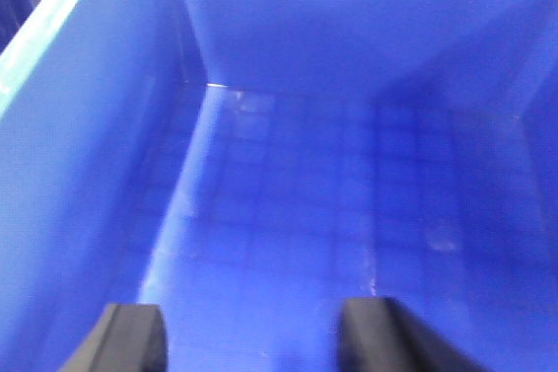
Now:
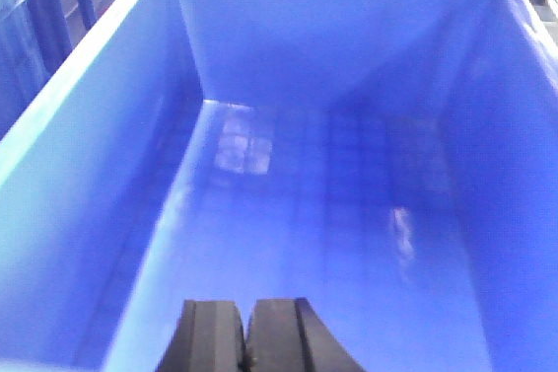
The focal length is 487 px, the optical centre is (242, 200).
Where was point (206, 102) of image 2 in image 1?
[211, 86]
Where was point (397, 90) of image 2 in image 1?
[471, 78]
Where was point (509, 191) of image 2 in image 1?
out of view
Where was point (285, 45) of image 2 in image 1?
[320, 16]
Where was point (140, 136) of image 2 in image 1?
[118, 159]
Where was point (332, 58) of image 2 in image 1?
[386, 35]
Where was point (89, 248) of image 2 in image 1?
[36, 359]
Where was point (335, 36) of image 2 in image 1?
[393, 4]
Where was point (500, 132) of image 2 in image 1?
out of view
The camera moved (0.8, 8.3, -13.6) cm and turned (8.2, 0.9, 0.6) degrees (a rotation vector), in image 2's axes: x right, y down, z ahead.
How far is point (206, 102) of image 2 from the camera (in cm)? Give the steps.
Same point in image 1: (211, 86)
Lens distortion: small
Corrected for the turn = (211, 86) rotated by (-8.2, -0.9, -0.6) degrees = (203, 158)
Shift in y = 158 - 102 = 56 px
Pixels from centre = 158 - 200 = -42 px
Depth = (focal length * move down - pixels from centre * move ahead) / shift = (487 * 8.3 - (-42) * (-13.6)) / 56 = (4042.1 - 571.2) / 56 = 3470.9 / 56 = 62.0 cm
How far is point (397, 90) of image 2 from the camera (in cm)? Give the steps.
Same point in image 1: (471, 78)
Lens distortion: small
Corrected for the turn = (471, 78) rotated by (-8.2, -0.9, -0.6) degrees = (455, 148)
Shift in x = 455 - 397 = 58 px
Pixels from centre = 455 - 242 = 213 px
Depth = (focal length * move right - pixels from centre * move ahead) / shift = (487 * 0.8 - 213 * (-13.6)) / 58 = (389.6 - (-2896.8)) / 58 = 3286.4 / 58 = 56.7 cm
